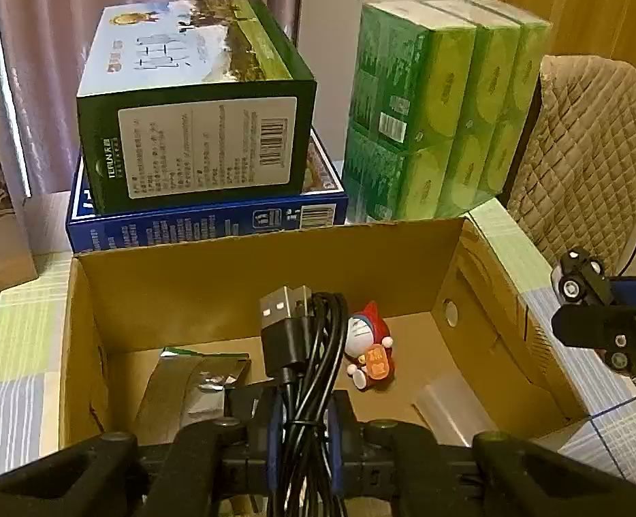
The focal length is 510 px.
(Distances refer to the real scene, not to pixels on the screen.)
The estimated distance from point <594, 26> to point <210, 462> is 83.7 centimeters.
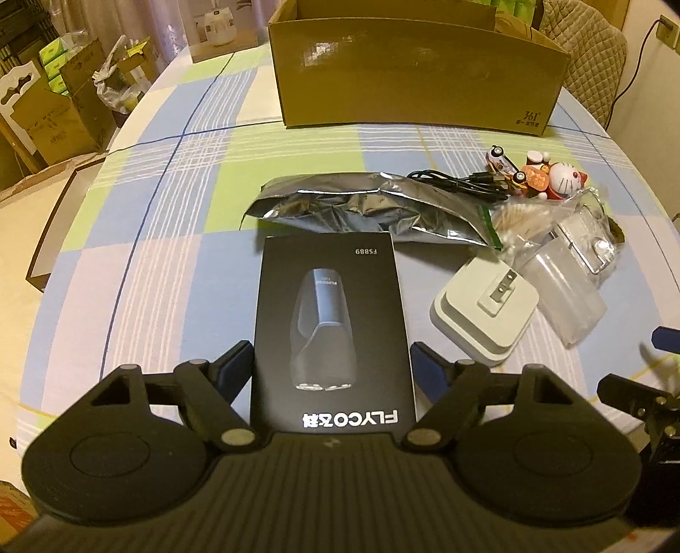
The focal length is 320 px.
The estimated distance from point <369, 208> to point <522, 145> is 26.0 centimeters.
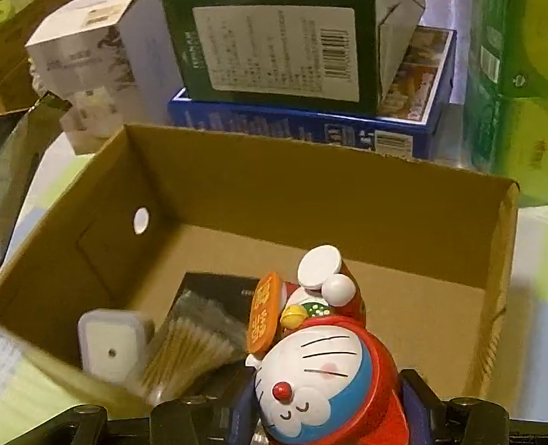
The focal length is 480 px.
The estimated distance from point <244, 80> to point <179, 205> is 13.7 centimeters.
